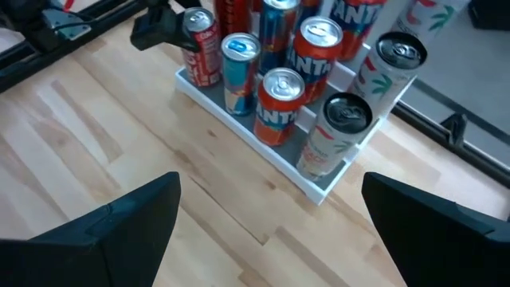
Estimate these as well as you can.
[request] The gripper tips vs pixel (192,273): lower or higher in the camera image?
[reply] The gripper tips are higher in the camera image.
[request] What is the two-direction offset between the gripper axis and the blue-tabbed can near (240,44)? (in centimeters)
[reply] You'd move 3 centimeters to the left and 6 centimeters up.
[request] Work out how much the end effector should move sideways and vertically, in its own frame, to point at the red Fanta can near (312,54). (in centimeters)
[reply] The sideways and vertical offset from the gripper's axis to the red Fanta can near (312,54) is 6 centimeters to the right and 4 centimeters up.
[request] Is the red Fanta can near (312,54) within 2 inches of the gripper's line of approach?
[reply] no
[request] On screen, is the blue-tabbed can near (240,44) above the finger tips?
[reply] Yes.
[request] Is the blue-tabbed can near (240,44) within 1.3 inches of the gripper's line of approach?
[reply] no
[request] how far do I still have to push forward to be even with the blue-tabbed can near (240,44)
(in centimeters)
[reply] Close to 28 centimeters.
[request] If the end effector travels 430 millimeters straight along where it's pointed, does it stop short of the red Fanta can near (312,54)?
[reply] no
